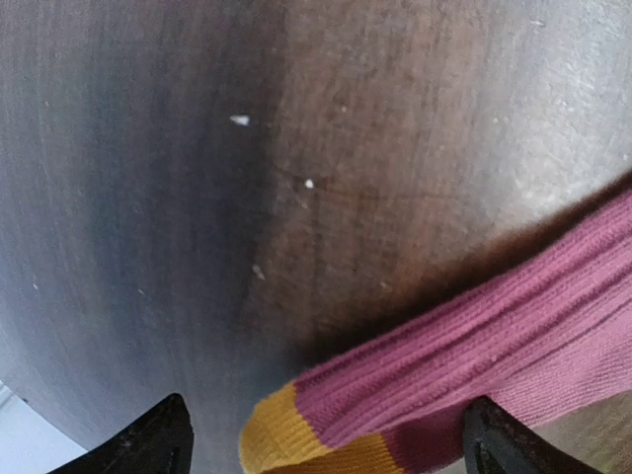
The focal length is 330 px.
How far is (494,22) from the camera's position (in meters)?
0.048

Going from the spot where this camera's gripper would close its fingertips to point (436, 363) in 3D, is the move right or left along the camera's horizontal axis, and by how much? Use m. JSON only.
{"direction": "right", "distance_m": 0.026}

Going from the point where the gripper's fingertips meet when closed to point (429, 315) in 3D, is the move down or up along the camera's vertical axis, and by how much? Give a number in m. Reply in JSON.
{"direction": "up", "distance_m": 0.036}

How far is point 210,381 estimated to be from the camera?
4.57 inches

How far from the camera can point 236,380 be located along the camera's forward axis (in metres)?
0.111

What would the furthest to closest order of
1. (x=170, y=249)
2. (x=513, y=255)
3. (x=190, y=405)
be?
(x=190, y=405) > (x=170, y=249) > (x=513, y=255)

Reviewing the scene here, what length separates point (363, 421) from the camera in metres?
0.079

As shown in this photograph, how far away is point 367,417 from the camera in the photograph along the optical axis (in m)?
0.079

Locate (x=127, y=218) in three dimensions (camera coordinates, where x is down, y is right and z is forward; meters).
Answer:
(-0.009, -0.061, 0.090)

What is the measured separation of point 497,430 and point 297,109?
94 millimetres

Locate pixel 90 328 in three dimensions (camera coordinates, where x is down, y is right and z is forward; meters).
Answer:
(0.038, -0.110, 0.126)

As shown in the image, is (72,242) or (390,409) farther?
(72,242)

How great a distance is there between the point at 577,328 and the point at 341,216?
6.8cm

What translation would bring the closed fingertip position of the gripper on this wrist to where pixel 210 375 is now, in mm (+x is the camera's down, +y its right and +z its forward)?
(-5, -44, 21)

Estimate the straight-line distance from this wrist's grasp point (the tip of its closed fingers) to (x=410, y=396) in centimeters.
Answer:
3.0

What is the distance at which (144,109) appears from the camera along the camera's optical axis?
73mm

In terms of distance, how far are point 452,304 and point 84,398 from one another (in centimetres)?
24.4

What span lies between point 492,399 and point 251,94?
0.105 metres

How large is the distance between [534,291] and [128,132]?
0.366 feet

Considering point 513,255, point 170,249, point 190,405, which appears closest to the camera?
point 513,255

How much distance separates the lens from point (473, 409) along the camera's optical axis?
0.089m

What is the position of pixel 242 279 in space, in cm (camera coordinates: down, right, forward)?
(0.9, -2.3, 8.9)

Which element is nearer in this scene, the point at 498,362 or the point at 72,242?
the point at 498,362

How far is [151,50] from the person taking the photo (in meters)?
0.065

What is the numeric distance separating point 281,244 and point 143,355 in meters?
0.091

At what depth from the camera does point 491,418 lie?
0.077m

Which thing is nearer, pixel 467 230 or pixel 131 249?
pixel 467 230
